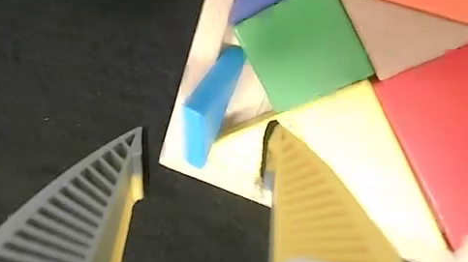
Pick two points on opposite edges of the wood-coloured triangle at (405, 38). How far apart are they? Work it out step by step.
Actual span ~ 2.1 cm
Endpoints: (396, 74), (414, 10)
Span in pixels = sqrt((414 - 396)**2 + (74 - 10)**2) = 66 px
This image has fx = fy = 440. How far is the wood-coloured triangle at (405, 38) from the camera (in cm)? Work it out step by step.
Depth = focal length * actual span / span in pixels = 440 * 2.1 / 66 = 14.0 cm
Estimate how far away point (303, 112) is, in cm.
15.4
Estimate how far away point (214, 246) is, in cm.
18.1
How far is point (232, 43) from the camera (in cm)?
15.9
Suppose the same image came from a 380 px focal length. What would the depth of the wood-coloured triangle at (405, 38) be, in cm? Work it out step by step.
Depth = focal length * actual span / span in pixels = 380 * 2.1 / 66 = 12.1 cm
